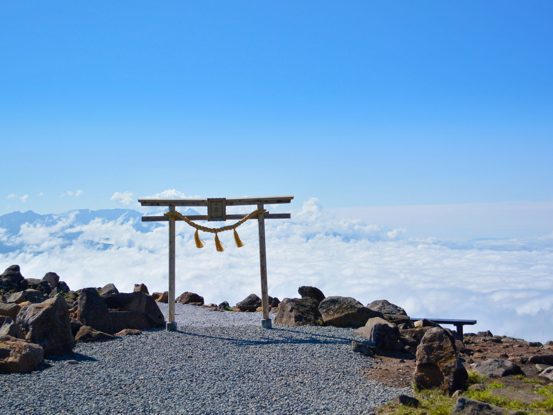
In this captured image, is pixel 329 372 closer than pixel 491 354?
Yes

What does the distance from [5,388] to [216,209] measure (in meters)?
7.11

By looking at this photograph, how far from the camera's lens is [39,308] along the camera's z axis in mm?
10806

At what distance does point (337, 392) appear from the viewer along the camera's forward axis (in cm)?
855

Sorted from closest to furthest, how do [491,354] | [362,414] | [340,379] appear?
[362,414], [340,379], [491,354]

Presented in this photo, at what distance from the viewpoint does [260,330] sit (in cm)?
1330

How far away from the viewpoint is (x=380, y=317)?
13.8 metres

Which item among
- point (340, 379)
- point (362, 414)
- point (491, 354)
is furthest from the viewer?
point (491, 354)

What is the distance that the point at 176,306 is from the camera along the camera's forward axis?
19.1 meters

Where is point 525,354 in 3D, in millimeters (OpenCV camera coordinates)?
(6065, 3590, 11749)

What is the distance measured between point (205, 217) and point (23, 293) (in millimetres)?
6363

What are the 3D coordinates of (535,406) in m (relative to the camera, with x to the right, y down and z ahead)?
(3.88, 3.00, 7.25)

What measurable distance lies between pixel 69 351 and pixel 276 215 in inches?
260

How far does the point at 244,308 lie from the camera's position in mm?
18729

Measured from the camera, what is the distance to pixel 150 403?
25.7 feet

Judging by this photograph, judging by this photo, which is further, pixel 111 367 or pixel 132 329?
pixel 132 329

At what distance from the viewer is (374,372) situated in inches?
385

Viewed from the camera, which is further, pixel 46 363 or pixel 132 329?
pixel 132 329

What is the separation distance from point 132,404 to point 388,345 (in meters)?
6.04

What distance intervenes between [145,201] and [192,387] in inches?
253

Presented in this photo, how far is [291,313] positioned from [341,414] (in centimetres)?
701

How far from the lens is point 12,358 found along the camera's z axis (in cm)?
911

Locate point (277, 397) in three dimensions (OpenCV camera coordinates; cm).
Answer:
(1, 330, 821)
